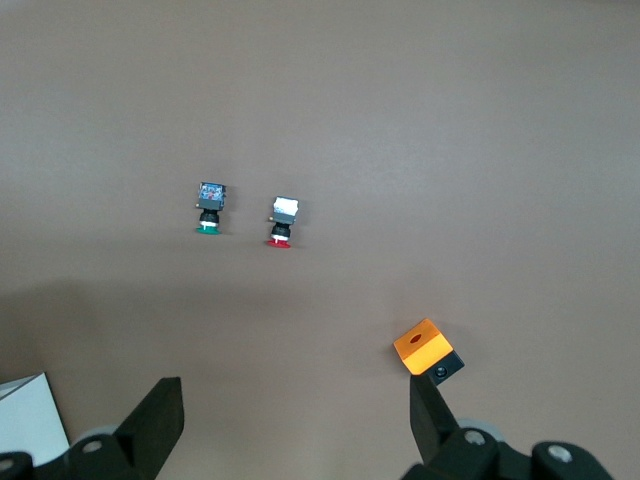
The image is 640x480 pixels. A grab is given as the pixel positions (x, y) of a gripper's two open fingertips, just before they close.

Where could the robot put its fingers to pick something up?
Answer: [[416, 369], [441, 319]]

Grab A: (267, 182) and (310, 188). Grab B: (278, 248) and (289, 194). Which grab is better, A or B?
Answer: B

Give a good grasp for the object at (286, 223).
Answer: [[266, 218], [300, 225]]

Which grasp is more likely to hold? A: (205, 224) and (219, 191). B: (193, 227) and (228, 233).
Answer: B

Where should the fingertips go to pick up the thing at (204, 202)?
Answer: [[194, 204], [230, 212]]

